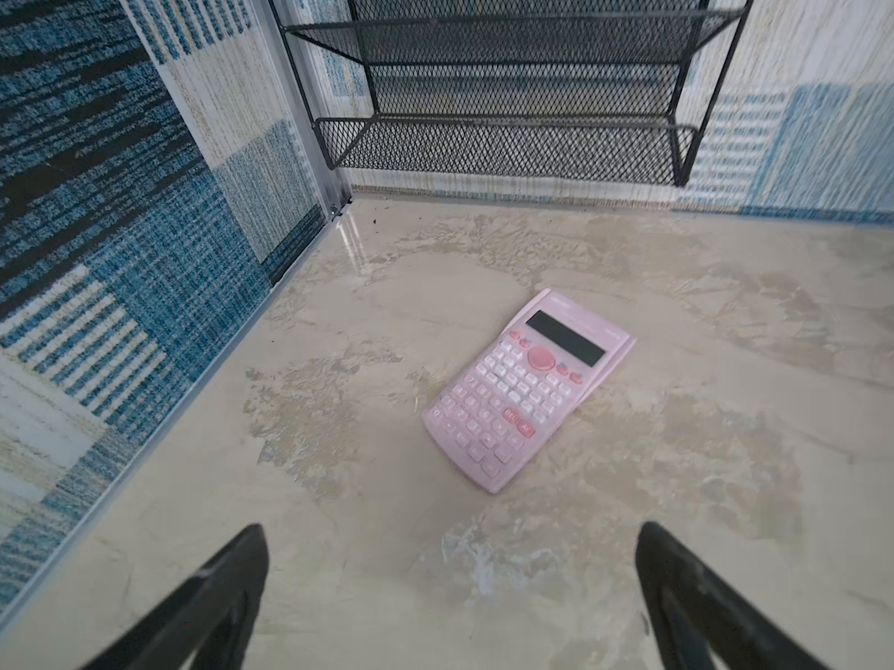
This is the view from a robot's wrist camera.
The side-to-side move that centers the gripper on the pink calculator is 5cm to the right.
